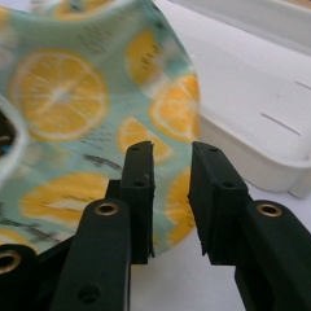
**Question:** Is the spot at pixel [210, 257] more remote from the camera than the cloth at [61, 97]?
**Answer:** no

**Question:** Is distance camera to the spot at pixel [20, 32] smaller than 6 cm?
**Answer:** no

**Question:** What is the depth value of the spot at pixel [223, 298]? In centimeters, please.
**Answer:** 15.3

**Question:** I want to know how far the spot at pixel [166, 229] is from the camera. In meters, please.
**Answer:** 0.109

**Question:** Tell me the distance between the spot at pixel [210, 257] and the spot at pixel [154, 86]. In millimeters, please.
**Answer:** 110

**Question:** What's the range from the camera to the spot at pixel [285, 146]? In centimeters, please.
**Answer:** 22.1

